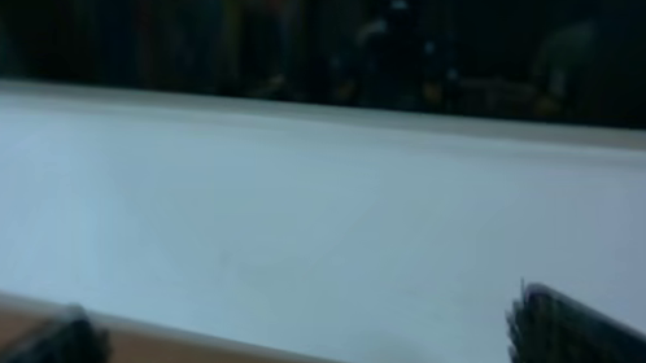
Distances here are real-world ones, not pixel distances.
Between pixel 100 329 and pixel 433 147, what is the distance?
0.59 m

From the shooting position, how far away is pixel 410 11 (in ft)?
1.54

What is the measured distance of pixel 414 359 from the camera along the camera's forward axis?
0.63 meters

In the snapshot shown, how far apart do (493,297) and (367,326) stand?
0.18 m

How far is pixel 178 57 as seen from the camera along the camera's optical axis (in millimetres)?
520

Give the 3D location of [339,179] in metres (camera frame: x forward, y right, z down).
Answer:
(0.533, 0.019, -0.003)

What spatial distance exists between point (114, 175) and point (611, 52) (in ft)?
2.03

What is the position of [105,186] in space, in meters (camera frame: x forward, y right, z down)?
(0.582, -0.312, 0.006)

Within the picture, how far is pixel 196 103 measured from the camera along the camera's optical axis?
52.7 cm

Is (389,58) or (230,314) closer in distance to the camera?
(389,58)

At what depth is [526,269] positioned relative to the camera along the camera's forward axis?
547mm

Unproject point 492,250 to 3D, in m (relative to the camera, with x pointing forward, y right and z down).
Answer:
(0.543, 0.211, 0.087)

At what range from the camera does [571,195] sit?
50.4 cm

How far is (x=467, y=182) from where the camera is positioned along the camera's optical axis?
51.5 centimetres

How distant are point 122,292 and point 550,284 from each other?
62.4 cm

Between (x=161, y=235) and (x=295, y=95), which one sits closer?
(x=295, y=95)

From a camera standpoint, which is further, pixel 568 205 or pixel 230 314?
pixel 230 314

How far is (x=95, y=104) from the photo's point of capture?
0.53 m

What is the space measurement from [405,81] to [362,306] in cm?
31.7

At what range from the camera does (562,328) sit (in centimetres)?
7.9

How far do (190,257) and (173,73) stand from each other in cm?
26.6

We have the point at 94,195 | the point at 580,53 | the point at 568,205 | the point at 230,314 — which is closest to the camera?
the point at 580,53

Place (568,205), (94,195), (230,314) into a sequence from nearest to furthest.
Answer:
(568,205) → (94,195) → (230,314)
